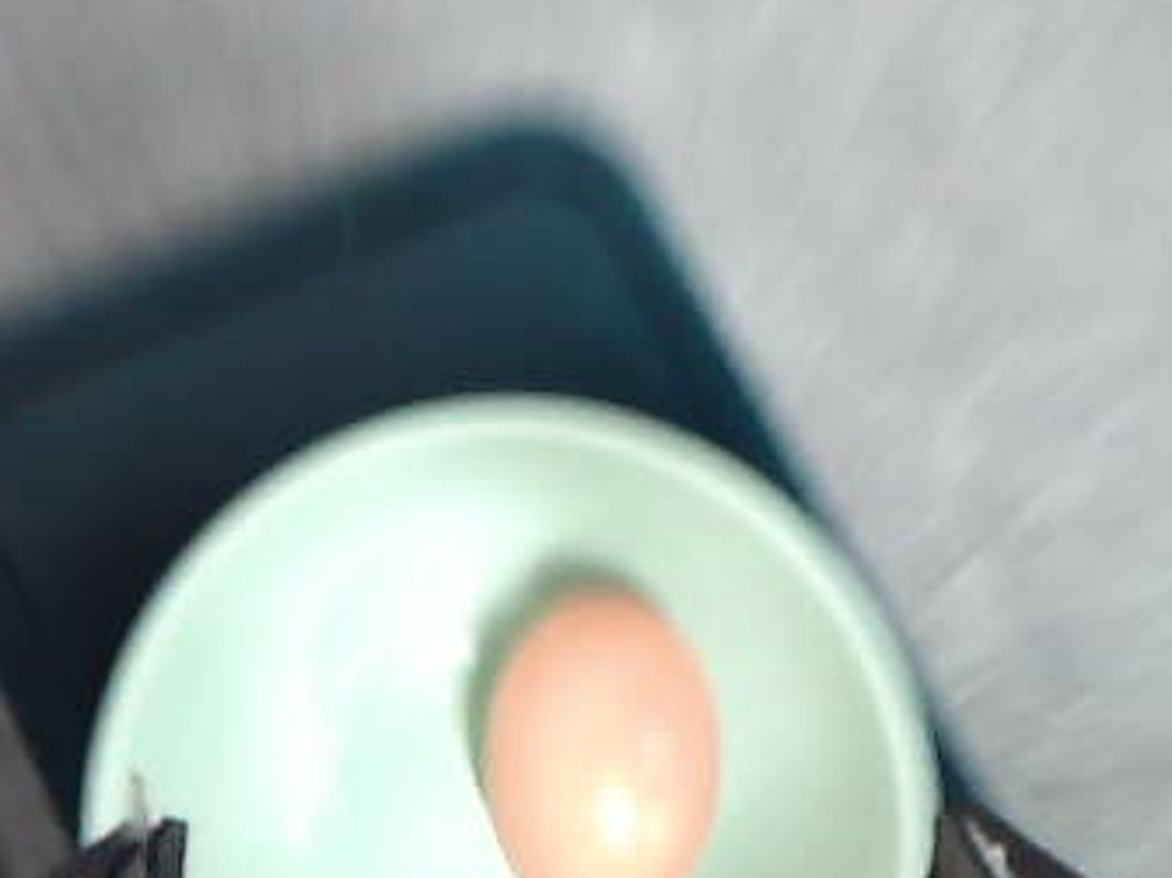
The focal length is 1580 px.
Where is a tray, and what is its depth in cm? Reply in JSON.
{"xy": [92, 425], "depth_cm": 32.4}
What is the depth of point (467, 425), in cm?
27.7
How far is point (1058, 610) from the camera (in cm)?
34.6
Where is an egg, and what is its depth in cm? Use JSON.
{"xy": [599, 739], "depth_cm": 30.9}
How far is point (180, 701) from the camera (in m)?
0.264
